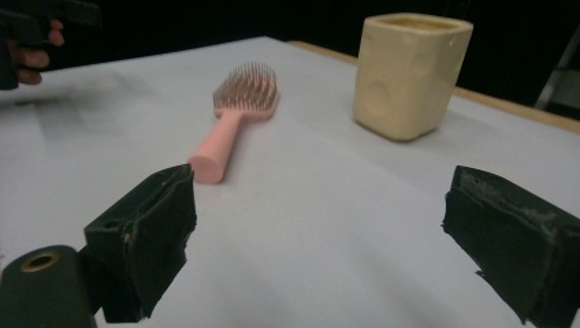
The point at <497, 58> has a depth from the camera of 1.53m.
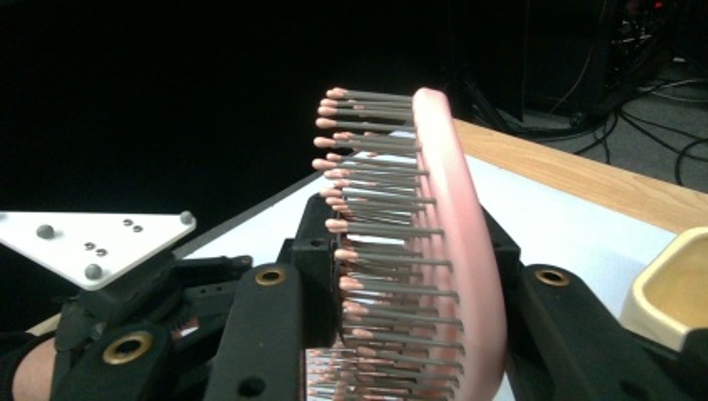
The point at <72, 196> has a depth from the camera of 1.03m.
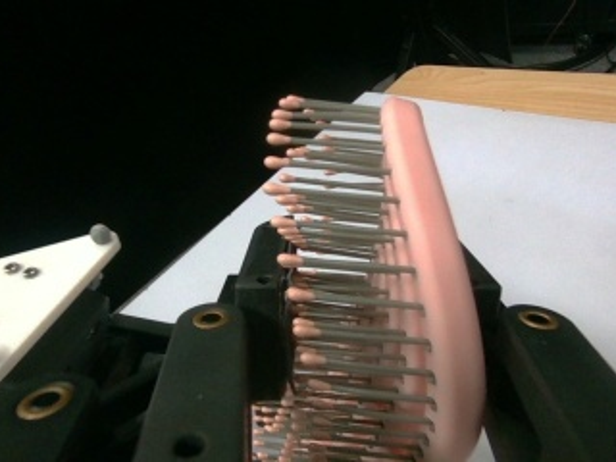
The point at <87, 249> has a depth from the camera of 0.14m.
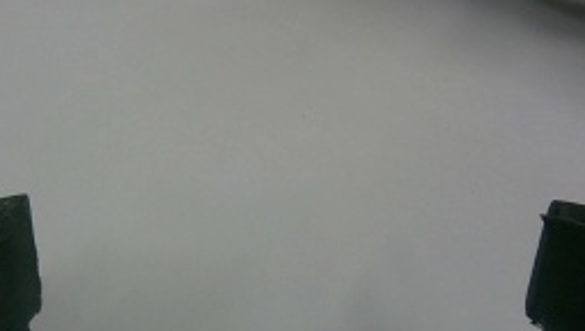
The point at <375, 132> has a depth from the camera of 0.23m.
